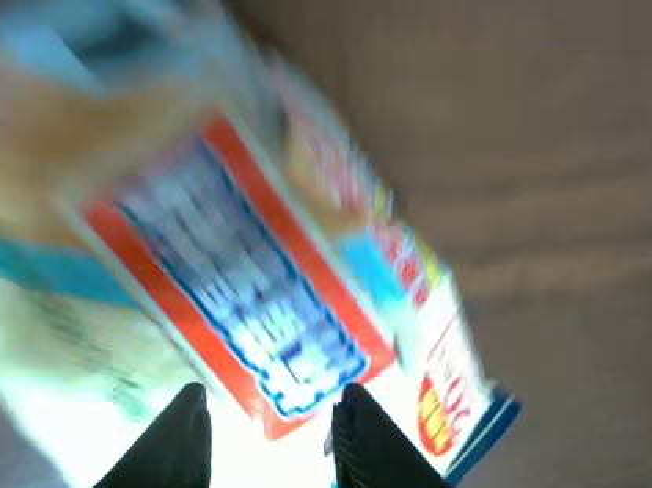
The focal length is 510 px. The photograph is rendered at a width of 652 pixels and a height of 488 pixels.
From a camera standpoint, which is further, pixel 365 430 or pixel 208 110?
pixel 208 110

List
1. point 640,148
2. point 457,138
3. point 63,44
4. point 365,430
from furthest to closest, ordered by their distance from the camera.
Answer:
point 640,148
point 457,138
point 63,44
point 365,430

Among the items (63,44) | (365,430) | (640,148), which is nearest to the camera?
(365,430)

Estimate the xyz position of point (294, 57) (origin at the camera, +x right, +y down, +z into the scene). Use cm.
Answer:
(-1.1, -6.5, 17.7)

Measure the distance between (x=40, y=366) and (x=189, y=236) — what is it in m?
0.047

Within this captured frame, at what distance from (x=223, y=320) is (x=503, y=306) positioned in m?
0.127

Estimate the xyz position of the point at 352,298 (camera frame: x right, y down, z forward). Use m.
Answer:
(0.006, 0.014, 0.131)

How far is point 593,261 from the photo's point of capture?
0.731 ft

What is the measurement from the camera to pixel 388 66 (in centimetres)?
19.0

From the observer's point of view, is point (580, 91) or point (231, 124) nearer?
point (231, 124)

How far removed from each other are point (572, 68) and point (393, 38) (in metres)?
0.080

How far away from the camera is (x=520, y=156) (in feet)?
0.689

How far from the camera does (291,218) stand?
123 mm

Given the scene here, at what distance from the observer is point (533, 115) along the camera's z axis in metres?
0.212

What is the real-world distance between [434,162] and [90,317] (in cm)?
13.5

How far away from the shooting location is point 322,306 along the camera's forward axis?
0.129 meters

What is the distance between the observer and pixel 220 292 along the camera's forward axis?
0.122m

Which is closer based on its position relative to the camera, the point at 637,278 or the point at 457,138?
the point at 457,138

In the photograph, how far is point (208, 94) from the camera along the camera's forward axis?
0.375 ft

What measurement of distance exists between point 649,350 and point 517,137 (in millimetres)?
110

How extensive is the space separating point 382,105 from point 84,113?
0.111m

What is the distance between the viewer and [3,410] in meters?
0.147

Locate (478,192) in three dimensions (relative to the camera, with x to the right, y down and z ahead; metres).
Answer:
(0.058, -0.020, 0.204)
